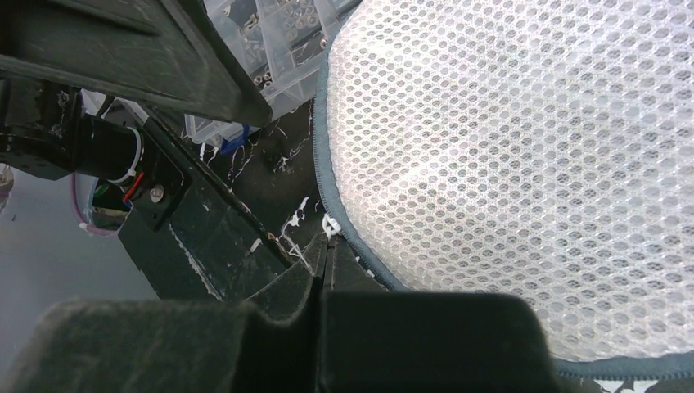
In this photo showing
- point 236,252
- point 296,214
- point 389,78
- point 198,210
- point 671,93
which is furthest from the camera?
point 198,210

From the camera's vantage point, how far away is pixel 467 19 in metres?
0.140

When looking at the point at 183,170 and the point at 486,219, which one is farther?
the point at 183,170

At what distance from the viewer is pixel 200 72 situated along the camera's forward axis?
0.396 ft

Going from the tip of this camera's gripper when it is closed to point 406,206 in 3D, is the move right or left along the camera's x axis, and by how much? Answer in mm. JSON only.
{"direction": "right", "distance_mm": 30}

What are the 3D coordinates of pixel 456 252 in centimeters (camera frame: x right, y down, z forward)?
(3.8, 1.8, 12.4)

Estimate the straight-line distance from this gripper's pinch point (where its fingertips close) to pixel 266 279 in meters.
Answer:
0.160

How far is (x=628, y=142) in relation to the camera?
11.0cm

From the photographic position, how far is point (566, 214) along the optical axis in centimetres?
11.6

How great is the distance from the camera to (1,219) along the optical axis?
55.5 cm

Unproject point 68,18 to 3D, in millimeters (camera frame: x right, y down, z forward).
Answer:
(-88, -57, 110)

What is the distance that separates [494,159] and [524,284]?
0.045m

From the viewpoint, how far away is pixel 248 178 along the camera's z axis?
1.052 ft

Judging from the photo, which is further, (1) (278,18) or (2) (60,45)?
(1) (278,18)

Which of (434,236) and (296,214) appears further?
(296,214)

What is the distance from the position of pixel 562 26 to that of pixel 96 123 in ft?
1.302

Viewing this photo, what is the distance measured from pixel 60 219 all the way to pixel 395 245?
1.740ft

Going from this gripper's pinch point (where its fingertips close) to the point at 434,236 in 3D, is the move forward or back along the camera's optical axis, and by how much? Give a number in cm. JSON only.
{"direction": "back", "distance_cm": 2.2}

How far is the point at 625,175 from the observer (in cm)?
11.0

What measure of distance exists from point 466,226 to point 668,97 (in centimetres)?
7.1

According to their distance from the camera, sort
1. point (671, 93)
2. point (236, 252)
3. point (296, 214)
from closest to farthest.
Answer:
point (671, 93) < point (296, 214) < point (236, 252)

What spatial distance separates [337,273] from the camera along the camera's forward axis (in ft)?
0.322

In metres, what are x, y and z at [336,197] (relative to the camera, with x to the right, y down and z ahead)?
(-0.004, -0.001, 0.140)

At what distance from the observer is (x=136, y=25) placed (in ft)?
0.372

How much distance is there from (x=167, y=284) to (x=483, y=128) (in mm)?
326

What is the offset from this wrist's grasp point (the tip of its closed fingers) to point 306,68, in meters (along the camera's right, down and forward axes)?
(-0.024, -0.118, 0.121)

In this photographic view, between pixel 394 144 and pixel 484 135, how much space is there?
34mm
